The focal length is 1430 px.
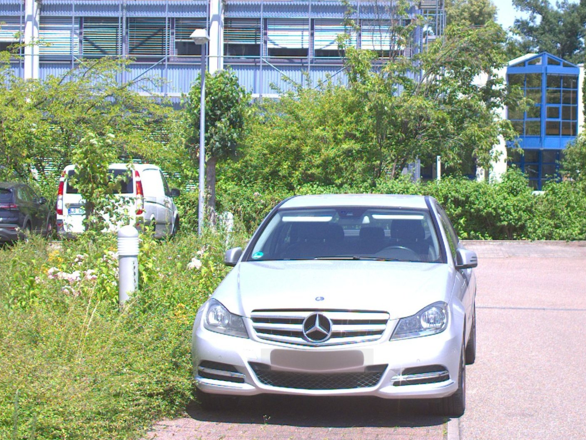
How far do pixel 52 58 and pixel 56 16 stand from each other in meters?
1.39

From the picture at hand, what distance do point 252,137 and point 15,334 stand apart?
22356 millimetres

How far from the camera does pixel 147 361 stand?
9107 mm

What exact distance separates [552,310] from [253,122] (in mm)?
14712

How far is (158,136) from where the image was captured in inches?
1493

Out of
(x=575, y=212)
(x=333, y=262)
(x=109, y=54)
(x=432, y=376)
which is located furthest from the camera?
(x=109, y=54)

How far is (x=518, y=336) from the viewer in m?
14.5

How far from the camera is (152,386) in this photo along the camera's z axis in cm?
866

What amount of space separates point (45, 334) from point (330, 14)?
36883 millimetres

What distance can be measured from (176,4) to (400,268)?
37.1 m

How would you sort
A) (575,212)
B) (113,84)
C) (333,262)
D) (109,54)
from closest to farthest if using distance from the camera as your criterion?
1. (333,262)
2. (575,212)
3. (113,84)
4. (109,54)

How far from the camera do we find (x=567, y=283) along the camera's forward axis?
2242 centimetres

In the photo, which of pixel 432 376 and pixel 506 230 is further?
pixel 506 230

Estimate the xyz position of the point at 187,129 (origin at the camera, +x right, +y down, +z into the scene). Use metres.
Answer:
(-2.67, -2.26, 36.15)

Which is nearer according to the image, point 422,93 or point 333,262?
point 333,262

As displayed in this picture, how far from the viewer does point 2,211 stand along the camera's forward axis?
30.3 m

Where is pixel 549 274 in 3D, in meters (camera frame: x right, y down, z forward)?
(4.35, 0.92, 24.20)

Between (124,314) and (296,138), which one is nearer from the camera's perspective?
(124,314)

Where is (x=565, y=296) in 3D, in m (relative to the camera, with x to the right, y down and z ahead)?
(3.77, 1.05, 19.74)

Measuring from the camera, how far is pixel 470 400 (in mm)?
9092

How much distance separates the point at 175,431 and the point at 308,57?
36.6 m

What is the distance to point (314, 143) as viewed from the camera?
34.7 metres

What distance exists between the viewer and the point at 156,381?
8645 millimetres
